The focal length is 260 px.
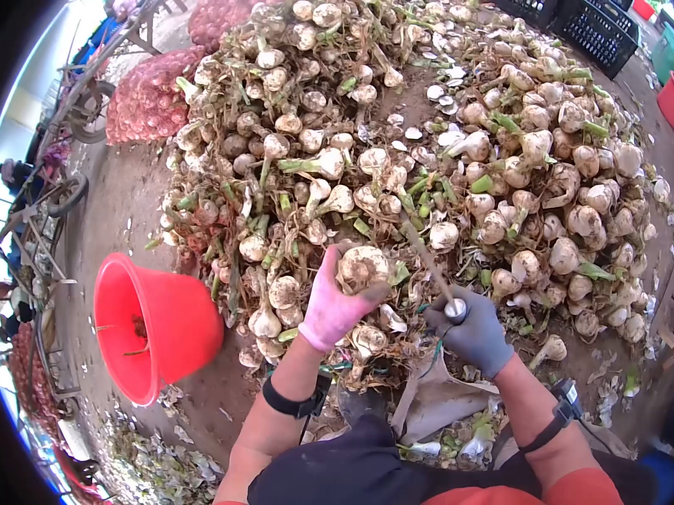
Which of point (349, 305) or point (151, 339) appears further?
point (151, 339)

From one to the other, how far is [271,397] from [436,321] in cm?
22.6

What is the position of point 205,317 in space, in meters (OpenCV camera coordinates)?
(-0.298, 0.144, 0.516)

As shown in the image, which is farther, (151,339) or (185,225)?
(185,225)

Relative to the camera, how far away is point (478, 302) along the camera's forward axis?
268 mm

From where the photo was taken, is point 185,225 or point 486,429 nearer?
point 486,429

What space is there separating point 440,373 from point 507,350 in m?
0.16

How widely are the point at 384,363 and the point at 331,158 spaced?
0.41m

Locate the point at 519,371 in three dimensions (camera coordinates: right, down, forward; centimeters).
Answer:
(20.9, 14.3, 22.3)

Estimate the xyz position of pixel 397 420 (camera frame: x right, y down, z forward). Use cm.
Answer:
(10.3, 31.5, 39.9)

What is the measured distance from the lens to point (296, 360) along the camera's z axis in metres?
0.28

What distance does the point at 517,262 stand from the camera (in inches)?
13.92

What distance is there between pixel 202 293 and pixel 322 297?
15.57 inches

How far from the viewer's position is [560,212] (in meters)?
0.34

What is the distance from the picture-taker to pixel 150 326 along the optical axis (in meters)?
0.33

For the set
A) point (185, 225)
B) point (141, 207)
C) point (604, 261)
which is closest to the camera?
point (604, 261)

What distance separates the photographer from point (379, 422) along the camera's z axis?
36.9cm

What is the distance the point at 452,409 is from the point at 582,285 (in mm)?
345

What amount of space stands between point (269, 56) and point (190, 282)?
0.52 metres

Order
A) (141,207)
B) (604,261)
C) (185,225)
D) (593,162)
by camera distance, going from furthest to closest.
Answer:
1. (141,207)
2. (185,225)
3. (604,261)
4. (593,162)

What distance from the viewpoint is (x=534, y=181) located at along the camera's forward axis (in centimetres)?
35.0

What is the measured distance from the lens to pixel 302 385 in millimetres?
278

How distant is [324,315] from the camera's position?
0.929 feet
